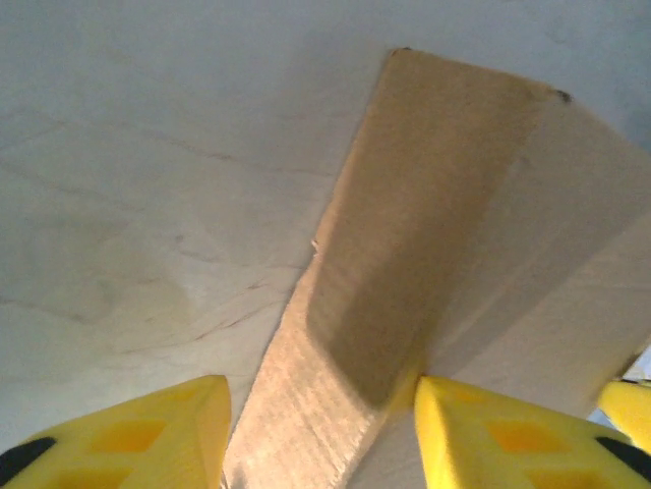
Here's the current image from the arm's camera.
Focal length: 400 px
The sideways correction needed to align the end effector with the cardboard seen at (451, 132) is 2.5 centimetres to the right.
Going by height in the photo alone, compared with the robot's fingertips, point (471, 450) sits lower.
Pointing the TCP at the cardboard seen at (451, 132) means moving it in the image up.
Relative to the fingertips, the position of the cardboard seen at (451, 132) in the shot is higher.
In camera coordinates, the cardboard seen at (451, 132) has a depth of 7.8 centimetres.
